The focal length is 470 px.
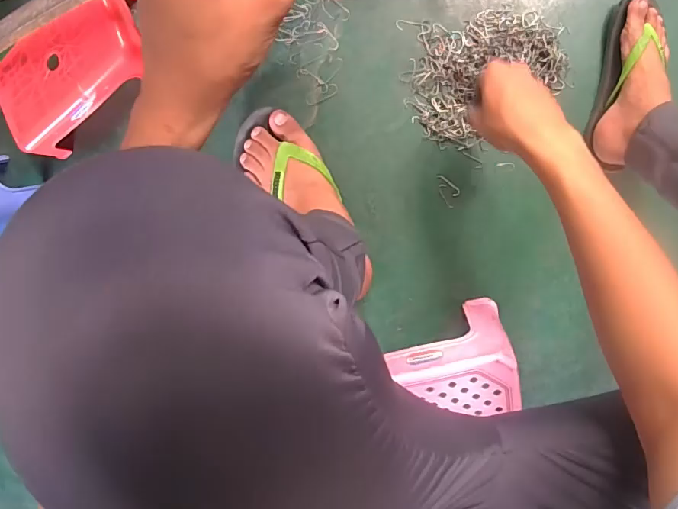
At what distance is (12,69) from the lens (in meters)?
0.506

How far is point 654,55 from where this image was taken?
477mm

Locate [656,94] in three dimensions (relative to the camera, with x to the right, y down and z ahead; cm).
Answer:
(40.0, -19.6, 47.1)

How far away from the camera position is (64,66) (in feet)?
1.663

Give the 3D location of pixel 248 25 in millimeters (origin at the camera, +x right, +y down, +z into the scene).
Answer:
(-43, -99, 187)

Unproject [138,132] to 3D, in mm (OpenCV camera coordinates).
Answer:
(-101, -58, 213)

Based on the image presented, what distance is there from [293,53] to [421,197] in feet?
0.840

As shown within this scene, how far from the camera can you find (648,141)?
47.0 centimetres

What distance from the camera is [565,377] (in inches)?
26.99

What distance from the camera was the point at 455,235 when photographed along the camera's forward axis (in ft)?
2.044

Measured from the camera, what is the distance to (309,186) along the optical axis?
1.815 feet

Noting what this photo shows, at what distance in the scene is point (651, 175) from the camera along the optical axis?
482 mm

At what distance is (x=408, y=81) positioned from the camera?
1.893 feet

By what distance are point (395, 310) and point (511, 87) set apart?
0.354 m

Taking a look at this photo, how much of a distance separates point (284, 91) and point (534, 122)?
34.7 cm
